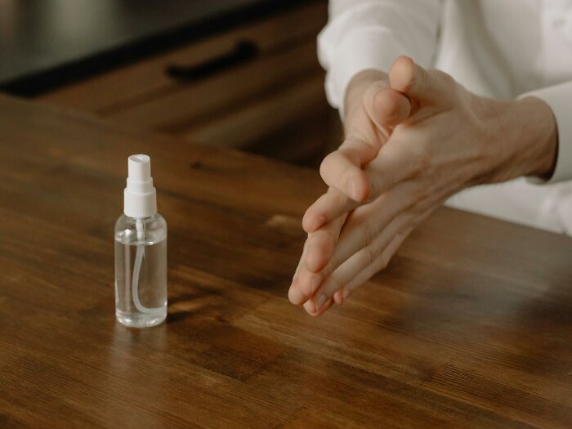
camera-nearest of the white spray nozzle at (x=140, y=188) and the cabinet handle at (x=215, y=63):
the white spray nozzle
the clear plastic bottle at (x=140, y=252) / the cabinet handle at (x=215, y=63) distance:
944 millimeters
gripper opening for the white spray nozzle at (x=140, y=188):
20 millimeters
